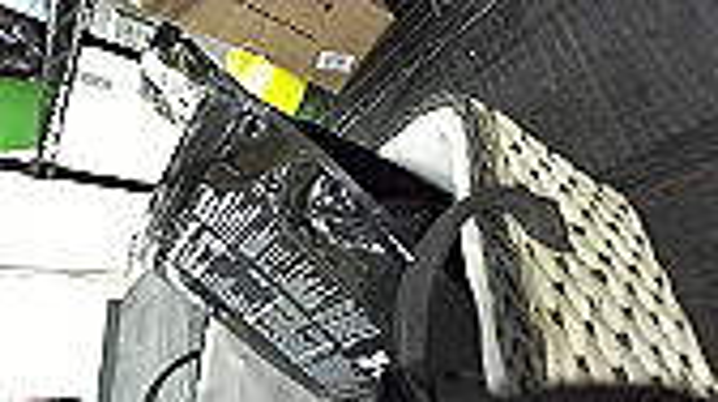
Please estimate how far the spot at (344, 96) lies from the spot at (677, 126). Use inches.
About 17.8 inches.
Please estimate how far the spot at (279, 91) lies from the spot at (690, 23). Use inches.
About 21.4 inches.
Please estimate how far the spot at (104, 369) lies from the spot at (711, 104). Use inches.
About 132.3 inches.
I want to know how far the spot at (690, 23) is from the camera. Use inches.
About 16.9 inches.
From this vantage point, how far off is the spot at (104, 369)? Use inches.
About 104.3 inches.
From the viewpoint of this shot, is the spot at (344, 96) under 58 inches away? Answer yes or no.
Yes.
